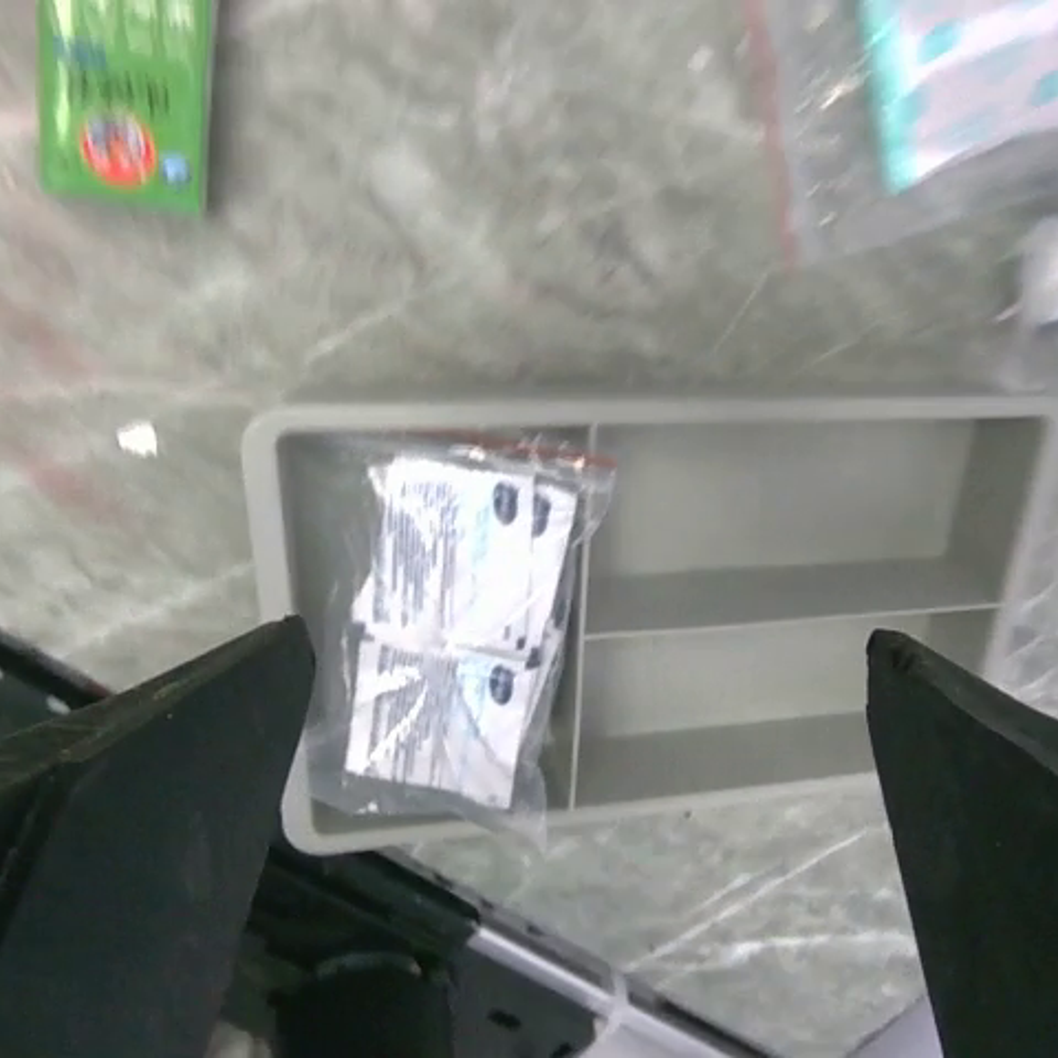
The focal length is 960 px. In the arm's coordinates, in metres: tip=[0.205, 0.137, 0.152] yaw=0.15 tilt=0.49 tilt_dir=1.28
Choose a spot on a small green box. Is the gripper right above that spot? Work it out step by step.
Small green box: pixel (122, 93)
Where the gripper would land: (504, 426)
Offset right in the picture ≈ -0.079 m
Offset up in the picture ≈ 0.080 m
Picture right, in the arm's axes = (cos(yaw), sin(yaw)) = (cos(0.15), sin(0.15)) = (0.989, 0.149)
Picture up, in the arm's axes = (-sin(yaw), cos(yaw)) = (-0.149, 0.989)
Move = offset right × picture right + offset up × picture up = -0.079 × (0.989, 0.149) + 0.080 × (-0.149, 0.989) = (-0.090, 0.067) m
Target = tip + move = (0.205, 0.137) + (-0.090, 0.067) = (0.115, 0.204) m
Distance to move = √((-0.090)² + 0.067²) = 0.112 m
Lined up (within 0.02 m)? 0.112 ≥ 0.02, so no
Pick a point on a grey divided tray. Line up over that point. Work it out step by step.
Grey divided tray: pixel (816, 516)
Where the gripper would land: (504, 426)
Offset right in the picture ≈ 0.106 m
Offset up in the picture ≈ -0.052 m
Picture right, in the arm's axes = (cos(yaw), sin(yaw)) = (cos(0.15), sin(0.15)) = (0.989, 0.149)
Picture up, in the arm's axes = (-sin(yaw), cos(yaw)) = (-0.149, 0.989)
Move = offset right × picture right + offset up × picture up = 0.106 × (0.989, 0.149) + (-0.052) × (-0.149, 0.989) = (0.113, -0.036) m
Target = tip + move = (0.205, 0.137) + (0.113, -0.036) = (0.318, 0.101) m
Distance to move = √(0.113² + (-0.036)²) = 0.119 m
Lined up before moving (within 0.02 m)? 0.119 ≥ 0.02, so no
